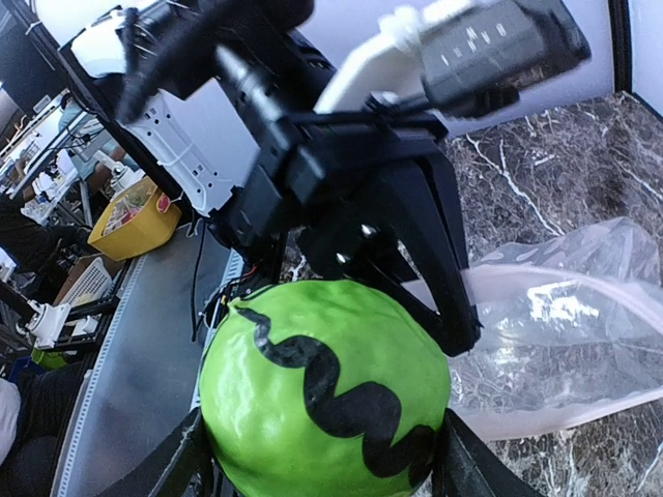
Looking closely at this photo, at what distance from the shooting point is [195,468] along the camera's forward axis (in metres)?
0.075

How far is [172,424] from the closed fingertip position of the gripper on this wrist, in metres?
0.495

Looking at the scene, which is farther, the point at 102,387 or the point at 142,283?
the point at 142,283

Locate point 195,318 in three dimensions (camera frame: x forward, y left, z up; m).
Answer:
(0.604, 0.228, -0.124)

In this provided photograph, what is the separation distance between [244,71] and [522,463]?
37.6 centimetres

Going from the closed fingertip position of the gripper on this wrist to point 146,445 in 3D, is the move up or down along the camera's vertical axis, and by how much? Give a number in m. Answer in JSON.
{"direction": "down", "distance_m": 0.264}

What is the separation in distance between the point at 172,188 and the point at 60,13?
48.7 cm

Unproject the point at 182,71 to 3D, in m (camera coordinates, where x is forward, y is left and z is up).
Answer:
(0.171, 0.078, 0.099)

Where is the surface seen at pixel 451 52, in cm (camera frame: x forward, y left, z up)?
(8.9, -3.8, 5.8)

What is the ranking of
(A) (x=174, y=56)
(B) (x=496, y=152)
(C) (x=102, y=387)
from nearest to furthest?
1. (A) (x=174, y=56)
2. (B) (x=496, y=152)
3. (C) (x=102, y=387)

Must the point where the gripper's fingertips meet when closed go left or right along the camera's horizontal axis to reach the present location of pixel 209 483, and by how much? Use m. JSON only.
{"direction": "left", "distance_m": 0.032}

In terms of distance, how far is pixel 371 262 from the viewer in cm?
15.8

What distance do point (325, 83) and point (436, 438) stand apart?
14.4 centimetres

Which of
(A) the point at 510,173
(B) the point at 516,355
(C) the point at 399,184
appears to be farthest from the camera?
(A) the point at 510,173

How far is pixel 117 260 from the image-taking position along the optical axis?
912 mm

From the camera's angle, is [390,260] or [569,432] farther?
[569,432]

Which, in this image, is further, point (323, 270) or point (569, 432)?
point (569, 432)

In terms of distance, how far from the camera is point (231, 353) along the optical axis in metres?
0.079

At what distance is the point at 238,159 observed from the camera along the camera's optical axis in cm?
74.5

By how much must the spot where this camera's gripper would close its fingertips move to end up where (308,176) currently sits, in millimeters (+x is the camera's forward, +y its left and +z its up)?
(17, 5, 75)

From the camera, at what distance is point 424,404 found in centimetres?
8.0

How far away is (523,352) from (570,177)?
0.901ft

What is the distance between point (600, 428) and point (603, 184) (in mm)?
324

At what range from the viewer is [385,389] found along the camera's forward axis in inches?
3.00

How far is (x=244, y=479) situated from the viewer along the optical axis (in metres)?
0.073

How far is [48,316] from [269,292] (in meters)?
1.100

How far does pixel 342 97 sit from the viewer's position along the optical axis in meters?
0.122
